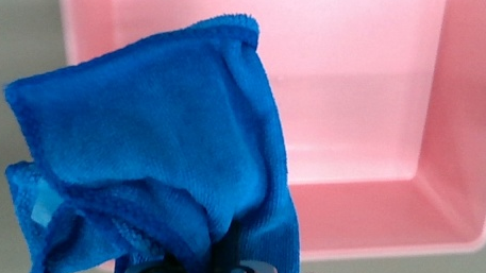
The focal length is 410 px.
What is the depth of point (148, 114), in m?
0.137
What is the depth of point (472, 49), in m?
0.346
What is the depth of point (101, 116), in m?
0.134
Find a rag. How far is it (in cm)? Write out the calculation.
Pixel: (156, 154)
Endpoints: (20, 227), (286, 164)
Size in pixels = sqrt((286 - 20)**2 + (227 - 164)**2) = 273 px
Physical size ~ 9.6 cm
Distance = focal length * physical size / size in pixels = 410 * 9.6 / 273 = 14.4 cm
